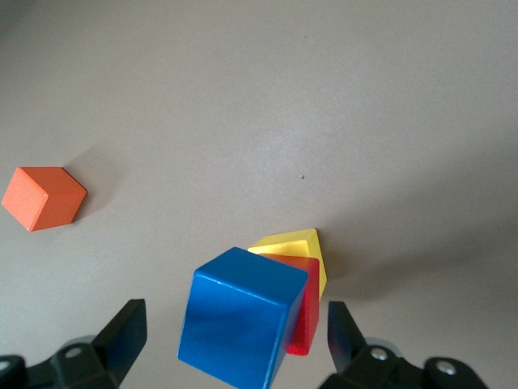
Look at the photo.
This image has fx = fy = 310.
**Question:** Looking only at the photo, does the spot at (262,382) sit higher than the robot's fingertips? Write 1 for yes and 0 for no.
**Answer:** 0

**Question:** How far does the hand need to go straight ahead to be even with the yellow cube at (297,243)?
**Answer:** Approx. 73 millimetres

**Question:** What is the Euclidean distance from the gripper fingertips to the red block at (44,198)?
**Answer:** Approx. 267 millimetres

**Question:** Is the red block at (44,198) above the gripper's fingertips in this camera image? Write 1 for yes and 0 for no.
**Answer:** 1

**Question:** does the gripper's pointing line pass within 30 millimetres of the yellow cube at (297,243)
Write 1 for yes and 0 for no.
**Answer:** 0

